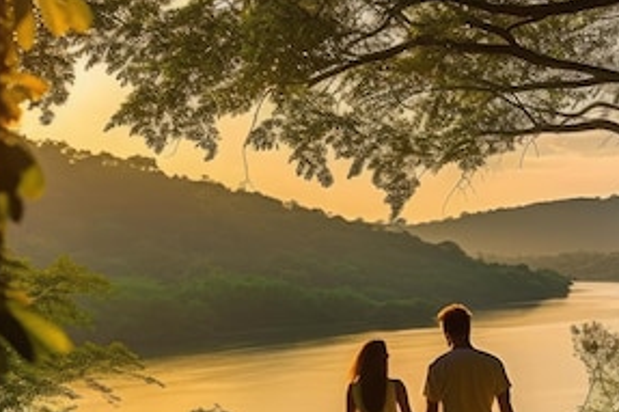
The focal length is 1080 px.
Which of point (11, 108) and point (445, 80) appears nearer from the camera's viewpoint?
point (11, 108)

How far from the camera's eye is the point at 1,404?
7.16 meters

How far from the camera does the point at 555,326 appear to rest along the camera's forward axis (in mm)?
62502

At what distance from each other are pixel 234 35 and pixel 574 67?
5.36 meters

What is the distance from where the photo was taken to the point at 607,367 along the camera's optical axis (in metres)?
15.5

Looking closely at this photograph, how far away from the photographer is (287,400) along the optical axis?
3318 cm

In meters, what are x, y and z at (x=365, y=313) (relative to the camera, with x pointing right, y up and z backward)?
(4.12, -7.91, -78.45)

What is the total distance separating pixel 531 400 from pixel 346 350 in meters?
21.6

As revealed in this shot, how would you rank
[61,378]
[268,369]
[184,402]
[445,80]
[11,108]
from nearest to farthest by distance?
[11,108]
[61,378]
[445,80]
[184,402]
[268,369]

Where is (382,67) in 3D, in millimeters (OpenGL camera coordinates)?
(803, 1495, -11779)

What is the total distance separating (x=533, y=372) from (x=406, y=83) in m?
28.0

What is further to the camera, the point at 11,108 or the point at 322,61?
the point at 322,61

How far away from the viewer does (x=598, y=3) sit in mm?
9656

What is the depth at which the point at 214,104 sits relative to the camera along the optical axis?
959cm

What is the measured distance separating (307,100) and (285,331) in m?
55.5

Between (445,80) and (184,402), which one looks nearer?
(445,80)

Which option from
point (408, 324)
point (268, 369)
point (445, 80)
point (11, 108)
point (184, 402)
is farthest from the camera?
point (408, 324)

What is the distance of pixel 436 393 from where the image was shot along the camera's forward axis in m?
7.26

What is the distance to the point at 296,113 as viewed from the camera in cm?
1166

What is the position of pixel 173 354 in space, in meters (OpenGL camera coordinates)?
(-6.35, -6.99, -50.63)

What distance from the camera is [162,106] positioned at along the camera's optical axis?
377 inches

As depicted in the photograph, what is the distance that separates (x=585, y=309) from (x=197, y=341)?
32.9m

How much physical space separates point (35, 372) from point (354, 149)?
235 inches
